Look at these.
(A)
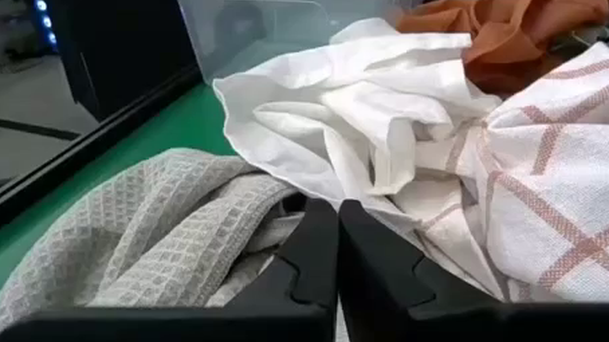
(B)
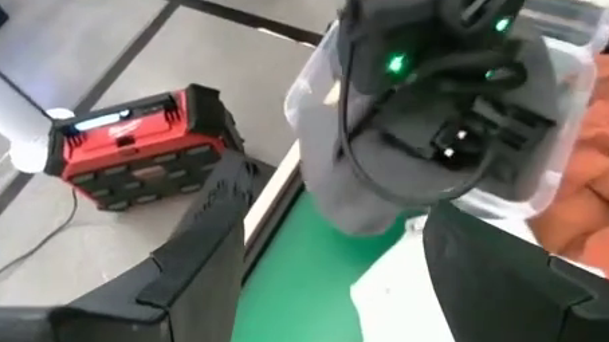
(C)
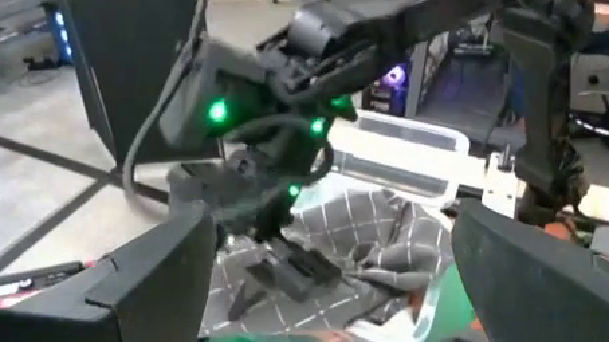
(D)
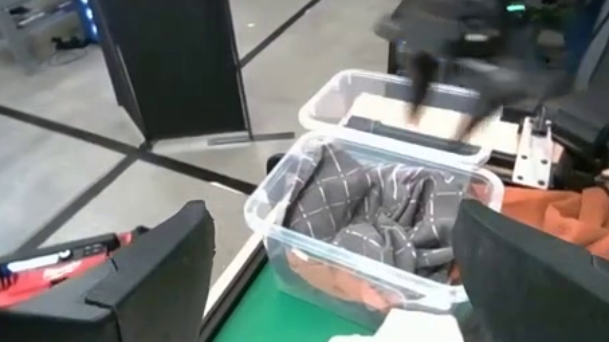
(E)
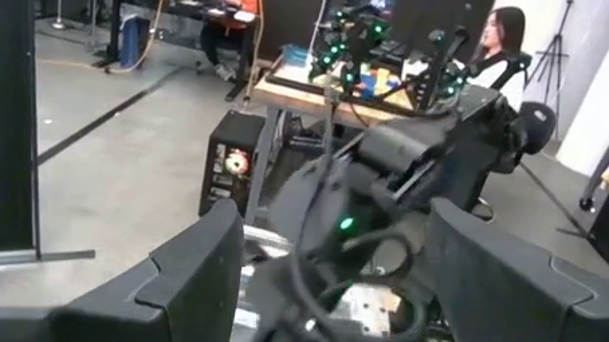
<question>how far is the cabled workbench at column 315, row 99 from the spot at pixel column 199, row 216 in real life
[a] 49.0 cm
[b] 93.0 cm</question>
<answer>[b]</answer>
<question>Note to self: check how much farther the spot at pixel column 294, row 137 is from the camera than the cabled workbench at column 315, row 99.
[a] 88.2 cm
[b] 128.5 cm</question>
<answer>[a]</answer>
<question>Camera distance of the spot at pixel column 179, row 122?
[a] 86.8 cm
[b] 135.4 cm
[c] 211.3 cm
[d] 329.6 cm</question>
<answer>[d]</answer>
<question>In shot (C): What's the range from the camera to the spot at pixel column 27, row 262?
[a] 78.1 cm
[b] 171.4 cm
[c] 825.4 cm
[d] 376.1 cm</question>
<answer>[b]</answer>
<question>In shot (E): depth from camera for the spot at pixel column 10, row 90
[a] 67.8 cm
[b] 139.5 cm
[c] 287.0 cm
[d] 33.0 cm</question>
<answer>[b]</answer>
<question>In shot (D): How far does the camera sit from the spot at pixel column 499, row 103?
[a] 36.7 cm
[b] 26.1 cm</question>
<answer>[a]</answer>
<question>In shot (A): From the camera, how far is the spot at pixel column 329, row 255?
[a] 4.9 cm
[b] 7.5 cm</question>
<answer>[b]</answer>
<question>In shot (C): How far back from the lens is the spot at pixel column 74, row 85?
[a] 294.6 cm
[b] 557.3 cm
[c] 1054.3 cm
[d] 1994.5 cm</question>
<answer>[a]</answer>
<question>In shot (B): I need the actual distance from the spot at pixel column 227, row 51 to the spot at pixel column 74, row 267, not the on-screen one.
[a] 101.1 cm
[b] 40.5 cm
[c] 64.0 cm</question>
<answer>[a]</answer>
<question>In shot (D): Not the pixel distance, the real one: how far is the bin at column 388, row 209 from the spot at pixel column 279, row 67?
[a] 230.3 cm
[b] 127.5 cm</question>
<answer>[a]</answer>
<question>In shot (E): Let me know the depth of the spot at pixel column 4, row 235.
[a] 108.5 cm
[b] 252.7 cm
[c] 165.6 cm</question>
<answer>[c]</answer>
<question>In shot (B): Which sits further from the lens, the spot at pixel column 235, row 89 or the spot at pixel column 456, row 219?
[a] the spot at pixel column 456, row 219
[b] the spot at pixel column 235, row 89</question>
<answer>[b]</answer>
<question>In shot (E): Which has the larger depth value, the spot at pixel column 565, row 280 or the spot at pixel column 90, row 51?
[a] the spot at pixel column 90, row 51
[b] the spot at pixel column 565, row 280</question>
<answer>[a]</answer>
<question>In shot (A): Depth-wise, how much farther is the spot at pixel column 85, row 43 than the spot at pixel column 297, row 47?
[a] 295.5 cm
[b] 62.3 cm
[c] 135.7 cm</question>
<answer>[c]</answer>
